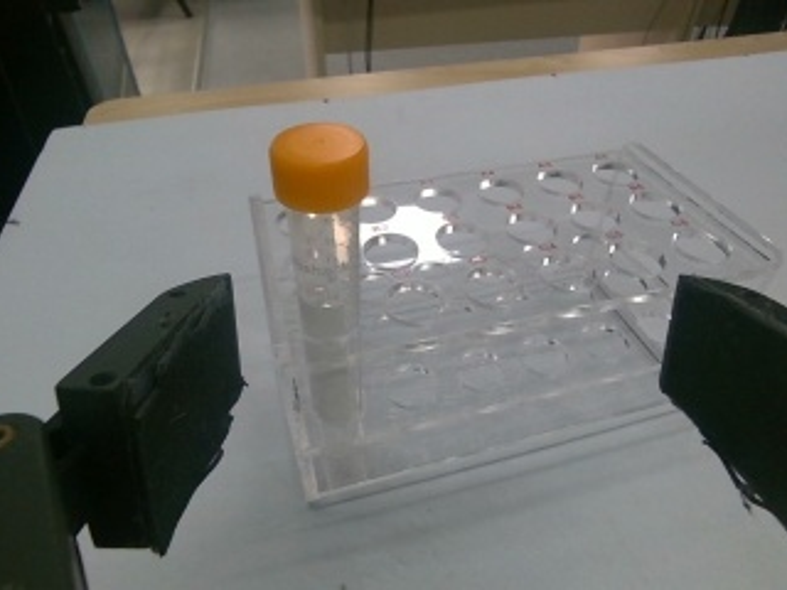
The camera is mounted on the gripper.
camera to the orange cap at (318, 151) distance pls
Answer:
0.109 meters
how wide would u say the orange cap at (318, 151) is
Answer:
0.020 meters
